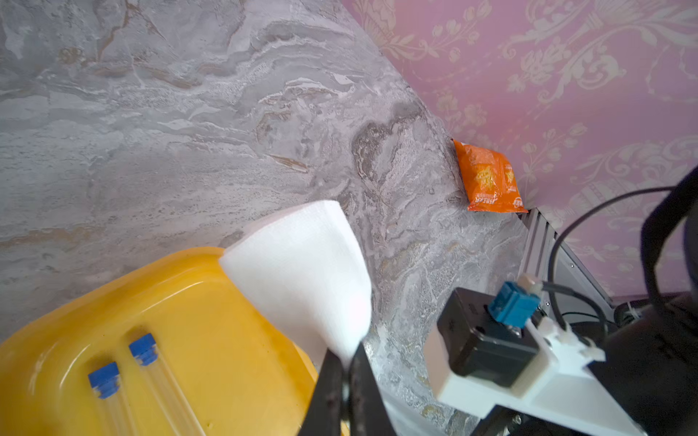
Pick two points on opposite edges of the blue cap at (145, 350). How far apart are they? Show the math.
Real size ≈ 2.1 cm
Opposite edges: (138, 339), (152, 362)
Size in the image = √((152 − 138)² + (362 − 339)²) = 27 px
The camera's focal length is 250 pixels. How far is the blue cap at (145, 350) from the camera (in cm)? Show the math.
Depth = focal length × real size ÷ size in the image = 250 × 2.1 ÷ 27 = 19.4 cm
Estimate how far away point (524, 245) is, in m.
0.490
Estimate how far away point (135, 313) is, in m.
0.206
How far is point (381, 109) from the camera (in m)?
0.431
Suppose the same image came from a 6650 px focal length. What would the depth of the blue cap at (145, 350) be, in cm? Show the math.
Depth = focal length × real size ÷ size in the image = 6650 × 2.1 ÷ 27 = 517.2 cm
